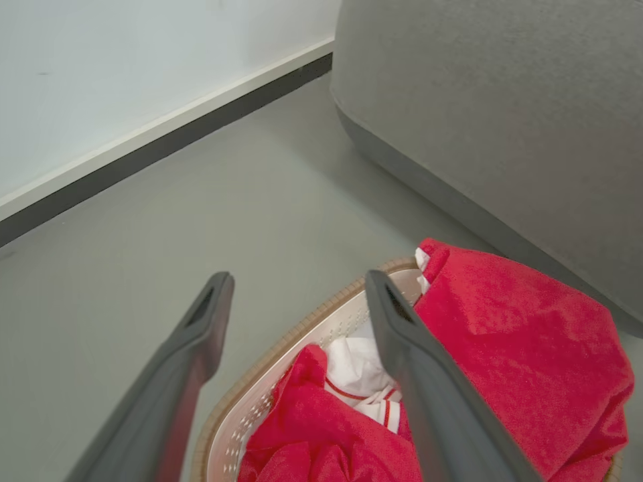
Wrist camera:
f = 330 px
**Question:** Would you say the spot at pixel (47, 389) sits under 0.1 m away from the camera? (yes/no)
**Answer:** No.

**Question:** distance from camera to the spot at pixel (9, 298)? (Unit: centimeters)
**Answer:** Approximately 41.5 cm.

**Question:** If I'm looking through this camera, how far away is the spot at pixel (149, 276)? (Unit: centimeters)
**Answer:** Approximately 45.2 cm.

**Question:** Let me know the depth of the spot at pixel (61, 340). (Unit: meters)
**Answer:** Approximately 0.390 m.

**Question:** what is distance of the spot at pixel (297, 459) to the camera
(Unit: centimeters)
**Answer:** Approximately 24.7 cm.

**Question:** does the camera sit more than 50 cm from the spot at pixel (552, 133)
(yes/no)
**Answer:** No.

